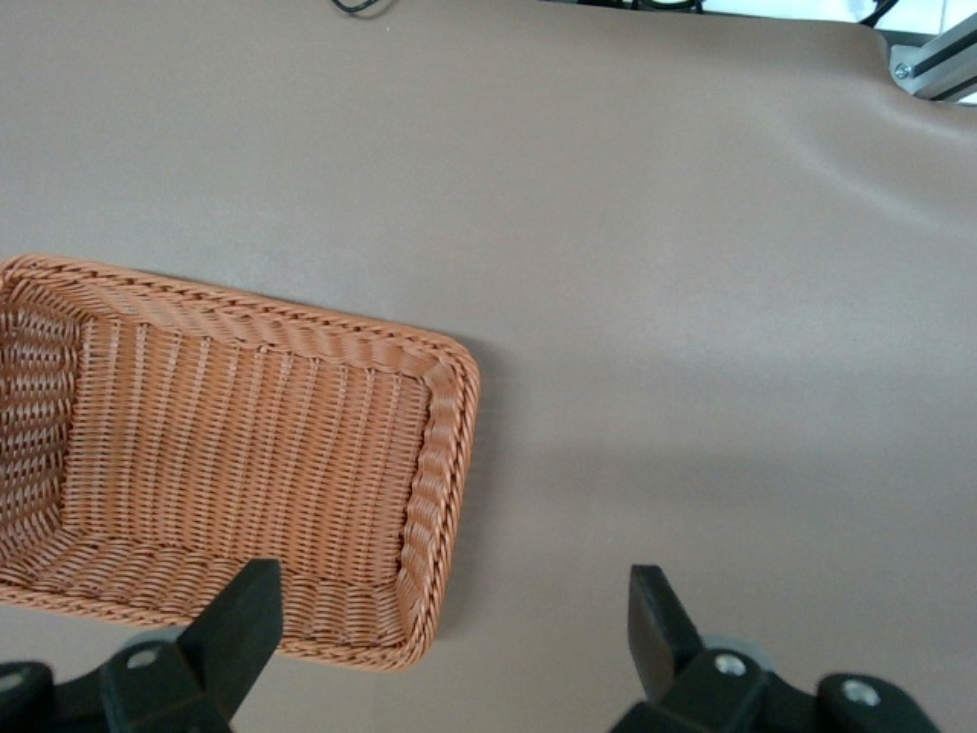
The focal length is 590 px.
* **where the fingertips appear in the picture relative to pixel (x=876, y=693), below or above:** above
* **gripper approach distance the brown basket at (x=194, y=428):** 300 mm
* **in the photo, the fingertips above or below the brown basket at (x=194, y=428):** below
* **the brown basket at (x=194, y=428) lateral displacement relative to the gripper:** left 226 mm
